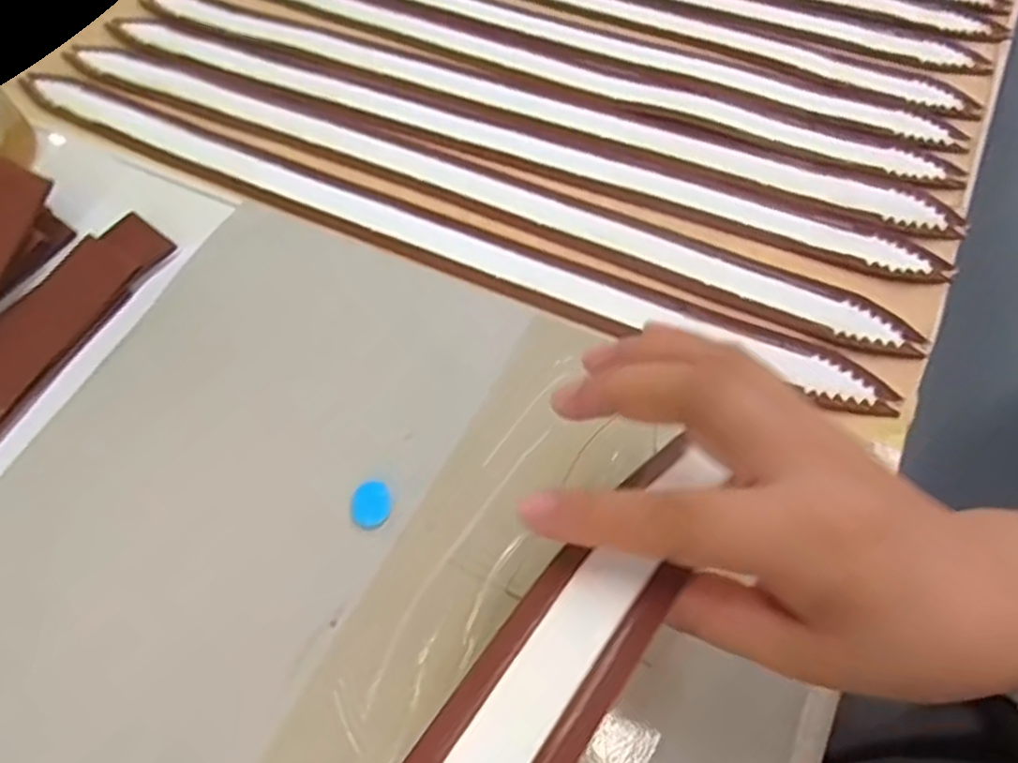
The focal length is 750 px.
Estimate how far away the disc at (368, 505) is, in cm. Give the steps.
Edges: (371, 479), (371, 530)
Real size ≈ 2.3 cm
Size in pixels = 530 - 479 = 51 px
Distance from the camera = focal length · real size / size in pixels = 750 · 2.3 / 51 = 33.8 cm
